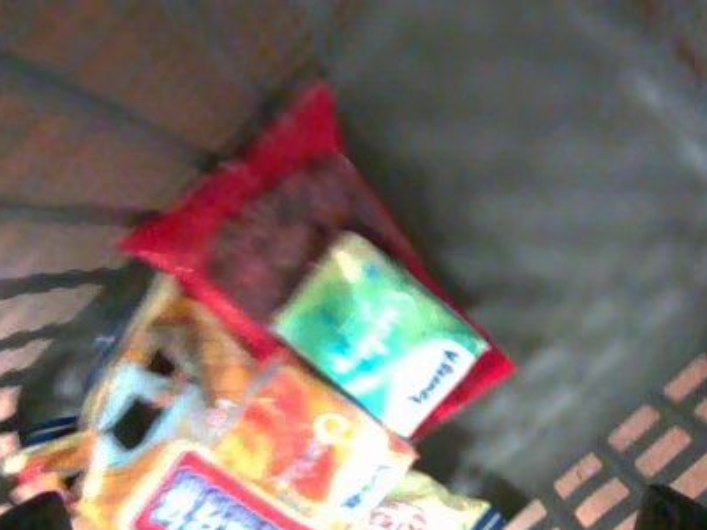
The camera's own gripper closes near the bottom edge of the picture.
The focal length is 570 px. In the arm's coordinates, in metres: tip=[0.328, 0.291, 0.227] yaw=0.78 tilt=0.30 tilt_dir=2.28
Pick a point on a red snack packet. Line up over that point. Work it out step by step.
Red snack packet: pixel (240, 240)
Spot straight below the gripper: (349, 350)
Offset right in the image ≈ -0.046 m
Offset up in the image ≈ 0.043 m
Image right, in the arm's axes = (cos(yaw), sin(yaw)) = (cos(0.78), sin(0.78)) = (0.711, 0.703)
Image up, in the arm's axes = (-sin(yaw), cos(yaw)) = (-0.703, 0.711)
Move = offset right * image right + offset up * image up = -0.046 * (0.711, 0.703) + 0.043 * (-0.703, 0.711) = (-0.063, -0.002) m
New position = tip + move = (0.328, 0.291) + (-0.063, -0.002) = (0.265, 0.289) m
Distance to move = sqrt((-0.063)^2 + (-0.002)^2) = 0.063 m
Lined up already (within 0.02 m)? 0.063 >= 0.02, so no
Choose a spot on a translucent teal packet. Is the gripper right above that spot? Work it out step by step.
Translucent teal packet: pixel (381, 337)
Spot straight below the gripper: (349, 350)
Offset right in the image ≈ 0.013 m
Offset up in the image ≈ 0.005 m
Image right, in the arm's axes = (cos(yaw), sin(yaw)) = (cos(0.78), sin(0.78)) = (0.711, 0.703)
Image up, in the arm's axes = (-sin(yaw), cos(yaw)) = (-0.703, 0.711)
Move = offset right * image right + offset up * image up = 0.013 * (0.711, 0.703) + 0.005 * (-0.703, 0.711) = (0.006, 0.013) m
New position = tip + move = (0.328, 0.291) + (0.006, 0.013) = (0.334, 0.304) m
Distance to move = sqrt(0.006^2 + 0.013^2) = 0.014 m
Lined up (within 0.02 m)? 0.014 < 0.02, so yes
